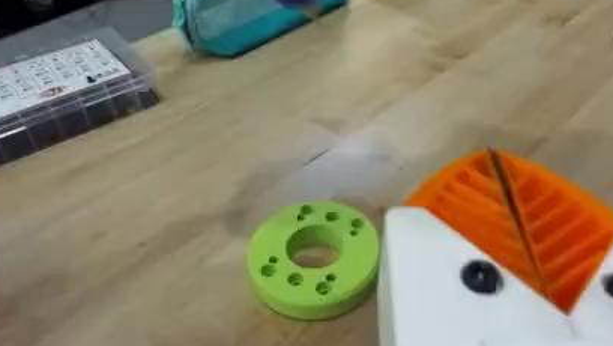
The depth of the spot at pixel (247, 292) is 36.8 cm.
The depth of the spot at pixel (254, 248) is 37.0 cm.
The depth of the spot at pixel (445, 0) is 69.9 cm.
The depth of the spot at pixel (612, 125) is 47.2 cm.
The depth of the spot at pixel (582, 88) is 51.9 cm.
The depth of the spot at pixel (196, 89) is 57.0 cm.
